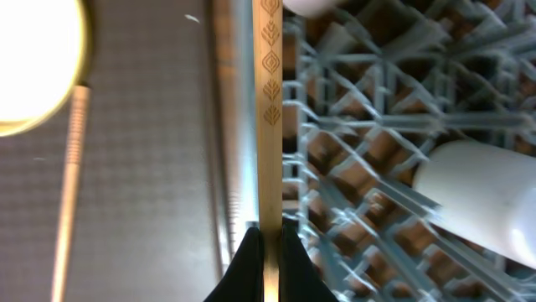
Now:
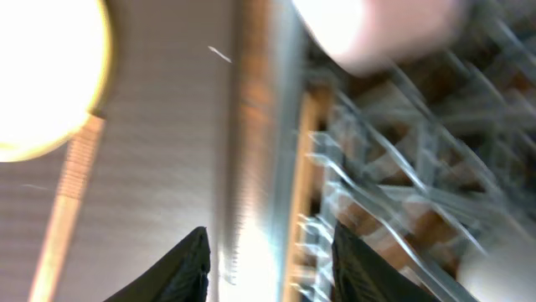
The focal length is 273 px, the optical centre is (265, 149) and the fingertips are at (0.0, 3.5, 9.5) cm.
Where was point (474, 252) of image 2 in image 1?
[425, 166]
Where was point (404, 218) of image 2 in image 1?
[368, 146]
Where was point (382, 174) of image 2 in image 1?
[346, 110]
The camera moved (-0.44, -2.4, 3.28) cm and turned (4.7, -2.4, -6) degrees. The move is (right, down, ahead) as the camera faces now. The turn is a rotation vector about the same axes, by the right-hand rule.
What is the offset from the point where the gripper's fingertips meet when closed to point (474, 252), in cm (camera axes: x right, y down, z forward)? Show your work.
In image 1: (425, 166)
Lens distortion: small
Without the rotation = (425, 166) rotated by (-4.7, 2.4, 6) degrees = (439, 207)
Parallax in y = 207 - 252 = -45 px
Pixels from centre = 207 - 149 = 58 px
Depth = (focal length * move down - pixels from centre * move ahead) / parallax = (273 * (-2.4) - 58 * 3.28) / (-45) = (-655.2 - 190.24) / (-45) = -845.44 / (-45) = 18.8 cm
Right of the camera: about 14.6 cm
Down from the camera: about 7.2 cm
From the fingertips = (right, down, depth) - fingertips = (14.6, 7.2, 18.8) - (0.0, 3.5, 9.5) = (14.6, 3.7, 9.3) cm
Is that point where the fingertips would close? no
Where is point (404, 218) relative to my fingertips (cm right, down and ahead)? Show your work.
In image 1: (368, 146)
Lens distortion: small
Without the rotation = (368, 146) rotated by (-4.7, 2.4, 6) degrees = (380, 180)
Parallax in y = 180 - 218 = -38 px
Pixels from centre = 180 - 149 = 31 px
Depth = (focal length * move down - pixels from centre * move ahead) / parallax = (273 * (-2.4) - 31 * 3.28) / (-38) = (-655.2 - 101.68) / (-38) = -756.88 / (-38) = 19.9 cm
Right of the camera = (x - centre x) * depth / focal length = (404 - 265) * 19.9 / 273 = 10.1 cm
Down from the camera = (y - centre y) * depth / focal length = (218 - 149) * 19.9 / 273 = 5.0 cm
From the fingertips = (right, down, depth) - fingertips = (10.1, 5.0, 19.9) - (0.0, 3.5, 9.5) = (10.1, 1.5, 10.4) cm
Is that point where the fingertips would close? no
